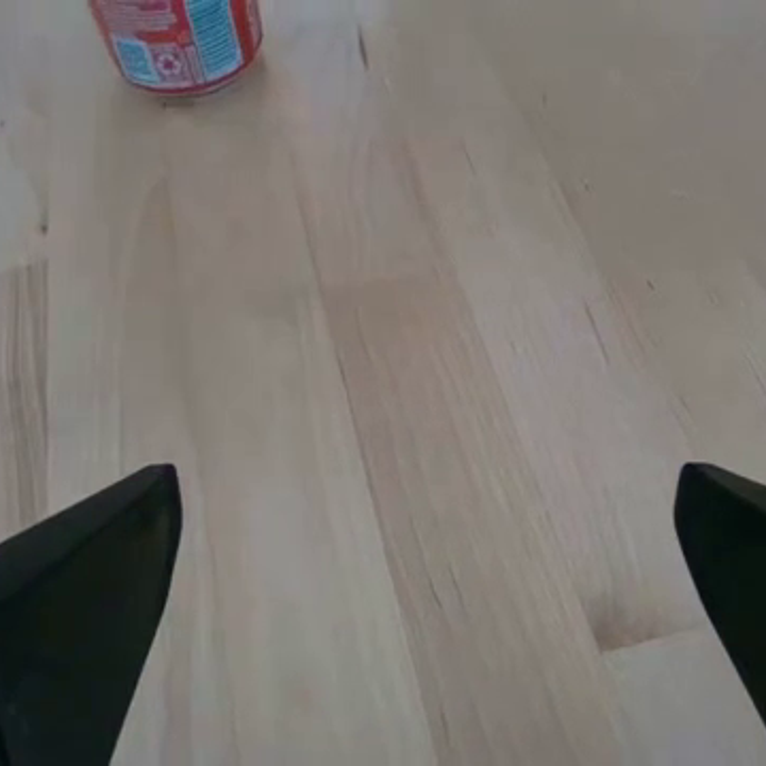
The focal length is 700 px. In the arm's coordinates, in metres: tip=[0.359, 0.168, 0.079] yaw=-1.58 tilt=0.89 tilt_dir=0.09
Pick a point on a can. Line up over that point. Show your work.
Can: at (181, 43)
Spot straight below the gripper: (441, 614)
Gap right in the image ≈ -0.090 m
Gap up in the image ≈ 0.214 m
Image right, in the arm's axes = (cos(yaw), sin(yaw)) = (cos(-1.58), sin(-1.58)) = (-0.009, -1.000)
Image up, in the arm's axes = (-sin(yaw), cos(yaw)) = (1.000, -0.009)
Move = gap right × image right + gap up × image up = -0.090 × (-0.009, -1.000) + 0.214 × (1.000, -0.009) = (0.215, 0.088) m
Target = tip + move = (0.359, 0.168) + (0.215, 0.088) = (0.574, 0.256) m
Length of the move = √(0.215² + 0.088²) = 0.232 m
Lined up already (within 0.02 m)? 0.232 ≥ 0.02, so no
